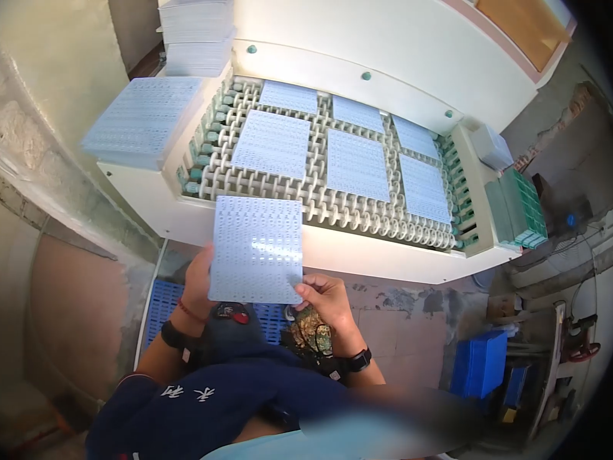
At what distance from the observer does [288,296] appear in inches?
14.61

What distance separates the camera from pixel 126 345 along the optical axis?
0.947 meters

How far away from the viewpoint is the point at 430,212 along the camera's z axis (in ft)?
1.712

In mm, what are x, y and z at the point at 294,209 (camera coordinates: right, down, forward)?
(-21, -35, 409)

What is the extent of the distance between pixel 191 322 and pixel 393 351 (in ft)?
4.616

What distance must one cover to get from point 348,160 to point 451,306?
65.70 inches

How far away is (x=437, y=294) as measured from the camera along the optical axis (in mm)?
1517

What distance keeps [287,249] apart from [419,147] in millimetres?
505

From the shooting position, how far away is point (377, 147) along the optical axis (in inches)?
21.83

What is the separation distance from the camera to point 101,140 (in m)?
0.223

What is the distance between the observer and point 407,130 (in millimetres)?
620

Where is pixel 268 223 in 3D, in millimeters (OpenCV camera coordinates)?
(-63, -11, 393)

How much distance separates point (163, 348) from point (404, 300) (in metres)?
1.486

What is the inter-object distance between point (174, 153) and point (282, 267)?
0.862 ft

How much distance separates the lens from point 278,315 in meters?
1.221

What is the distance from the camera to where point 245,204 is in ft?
1.278

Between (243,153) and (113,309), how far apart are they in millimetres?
1239

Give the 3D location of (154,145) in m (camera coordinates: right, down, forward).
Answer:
(-0.193, -0.109, 0.243)
